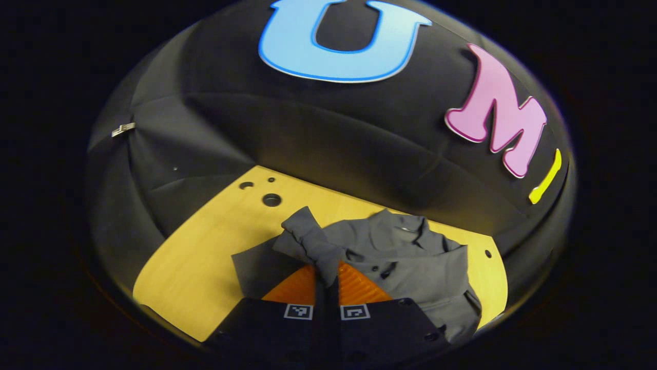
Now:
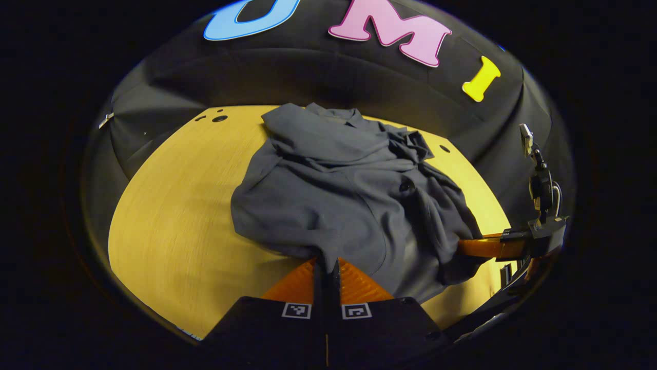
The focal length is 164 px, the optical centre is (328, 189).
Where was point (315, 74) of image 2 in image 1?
[402, 174]
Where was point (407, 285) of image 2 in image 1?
out of view
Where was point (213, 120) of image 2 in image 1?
[264, 199]
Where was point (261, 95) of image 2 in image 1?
[326, 177]
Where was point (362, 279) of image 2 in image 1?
on the gripper
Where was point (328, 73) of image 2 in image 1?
[417, 176]
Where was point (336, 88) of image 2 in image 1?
[417, 193]
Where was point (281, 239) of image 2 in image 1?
out of view
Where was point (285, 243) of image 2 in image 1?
out of view
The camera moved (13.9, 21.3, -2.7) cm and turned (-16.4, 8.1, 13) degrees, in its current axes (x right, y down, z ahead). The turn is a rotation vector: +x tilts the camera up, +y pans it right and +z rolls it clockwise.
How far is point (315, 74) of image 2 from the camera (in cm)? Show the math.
Match in image 1: (402, 174)
Lens distortion: too large to triangulate
Depth by eye ≈ 38.0 cm
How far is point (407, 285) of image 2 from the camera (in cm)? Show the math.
Match in image 1: out of view, so can't triangulate
Depth by eye ≈ 14.8 cm
